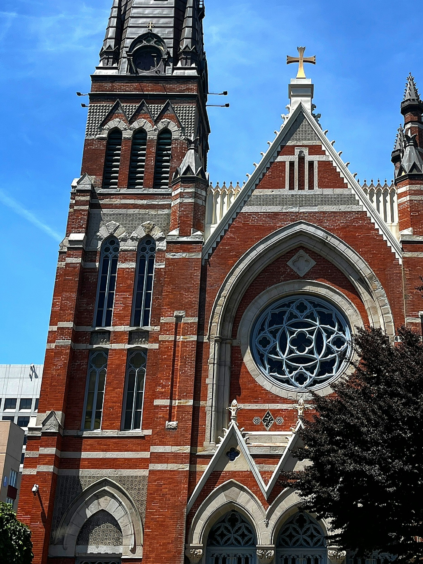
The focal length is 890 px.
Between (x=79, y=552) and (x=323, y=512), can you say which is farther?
(x=79, y=552)

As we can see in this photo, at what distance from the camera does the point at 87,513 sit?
3223 centimetres

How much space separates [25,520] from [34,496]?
830 mm

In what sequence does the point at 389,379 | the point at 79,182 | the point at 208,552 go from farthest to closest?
the point at 79,182 → the point at 208,552 → the point at 389,379

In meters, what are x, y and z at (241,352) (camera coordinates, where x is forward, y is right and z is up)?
(32.83, 1.13, -2.56)

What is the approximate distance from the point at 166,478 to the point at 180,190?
10.8 meters

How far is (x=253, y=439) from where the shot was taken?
31.3 metres

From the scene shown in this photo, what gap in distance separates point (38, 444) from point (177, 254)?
8410 mm

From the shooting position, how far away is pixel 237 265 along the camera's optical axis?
3334 centimetres

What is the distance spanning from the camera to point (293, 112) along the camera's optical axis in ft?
117

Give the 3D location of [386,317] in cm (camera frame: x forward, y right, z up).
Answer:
(3209, 635, -128)

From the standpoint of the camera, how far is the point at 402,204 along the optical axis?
3349 cm

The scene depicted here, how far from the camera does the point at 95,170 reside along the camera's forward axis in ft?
123

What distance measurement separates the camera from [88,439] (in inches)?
1296

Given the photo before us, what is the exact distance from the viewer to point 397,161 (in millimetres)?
36541

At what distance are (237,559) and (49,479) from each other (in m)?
7.04

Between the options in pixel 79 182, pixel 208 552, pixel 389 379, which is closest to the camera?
pixel 389 379

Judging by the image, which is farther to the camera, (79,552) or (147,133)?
(147,133)

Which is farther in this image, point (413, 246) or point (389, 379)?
point (413, 246)

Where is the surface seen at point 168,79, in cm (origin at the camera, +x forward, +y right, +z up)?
(3915, -192, 902)

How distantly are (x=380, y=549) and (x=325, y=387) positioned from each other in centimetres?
994

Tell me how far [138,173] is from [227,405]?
11.1 m

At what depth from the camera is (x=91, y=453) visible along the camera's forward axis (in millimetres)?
32791
